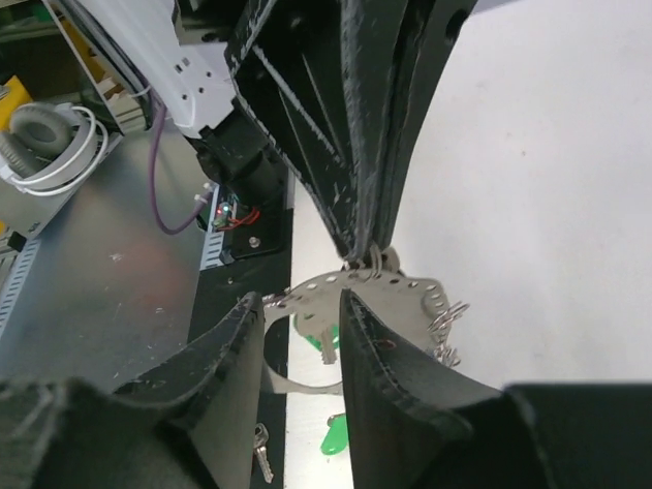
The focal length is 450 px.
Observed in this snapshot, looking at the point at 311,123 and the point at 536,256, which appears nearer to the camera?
the point at 311,123

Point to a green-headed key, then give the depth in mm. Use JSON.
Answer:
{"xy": [334, 435], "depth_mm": 382}

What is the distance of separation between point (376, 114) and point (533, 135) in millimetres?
445

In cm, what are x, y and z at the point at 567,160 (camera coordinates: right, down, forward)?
(25.0, -8.7, 47.2)

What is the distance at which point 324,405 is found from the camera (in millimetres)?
410

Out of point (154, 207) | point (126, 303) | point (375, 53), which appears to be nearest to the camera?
point (375, 53)

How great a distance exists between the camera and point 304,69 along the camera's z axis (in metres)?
0.135

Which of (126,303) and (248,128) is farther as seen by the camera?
(126,303)

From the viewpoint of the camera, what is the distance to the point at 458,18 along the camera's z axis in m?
0.124

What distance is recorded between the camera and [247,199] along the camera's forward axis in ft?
1.858

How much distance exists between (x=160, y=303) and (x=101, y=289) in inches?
4.50

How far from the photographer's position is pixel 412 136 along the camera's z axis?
0.136 m

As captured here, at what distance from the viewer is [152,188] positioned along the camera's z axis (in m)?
0.667

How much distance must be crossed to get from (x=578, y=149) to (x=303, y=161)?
0.429 m

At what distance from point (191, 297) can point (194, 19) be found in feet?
1.432

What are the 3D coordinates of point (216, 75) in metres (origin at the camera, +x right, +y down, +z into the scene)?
(-0.111, -0.169, 0.444)

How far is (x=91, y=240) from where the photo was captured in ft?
2.194

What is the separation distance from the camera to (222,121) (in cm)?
47.2

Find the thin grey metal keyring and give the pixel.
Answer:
(384, 291)
